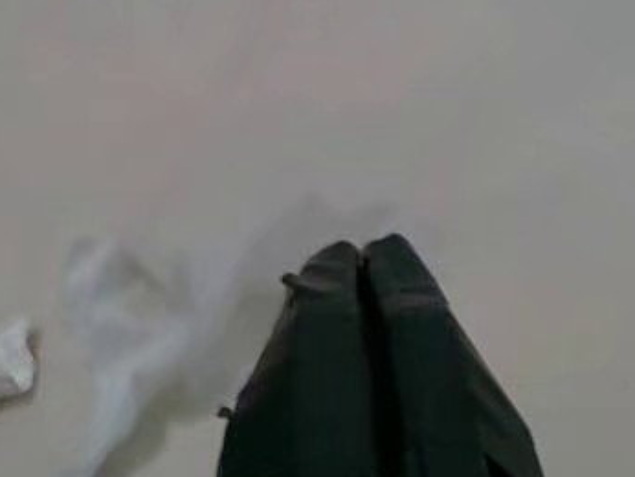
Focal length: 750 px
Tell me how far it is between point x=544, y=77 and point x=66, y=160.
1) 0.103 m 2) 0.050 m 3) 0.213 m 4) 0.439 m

3) 0.213 m

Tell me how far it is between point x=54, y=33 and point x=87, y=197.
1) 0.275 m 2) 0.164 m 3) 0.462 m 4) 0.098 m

2) 0.164 m

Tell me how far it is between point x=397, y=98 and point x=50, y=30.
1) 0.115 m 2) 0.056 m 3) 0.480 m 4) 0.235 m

4) 0.235 m

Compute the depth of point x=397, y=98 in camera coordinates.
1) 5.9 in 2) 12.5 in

2) 12.5 in

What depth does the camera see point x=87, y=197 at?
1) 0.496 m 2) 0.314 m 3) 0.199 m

2) 0.314 m

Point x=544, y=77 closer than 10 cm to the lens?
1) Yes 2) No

2) No

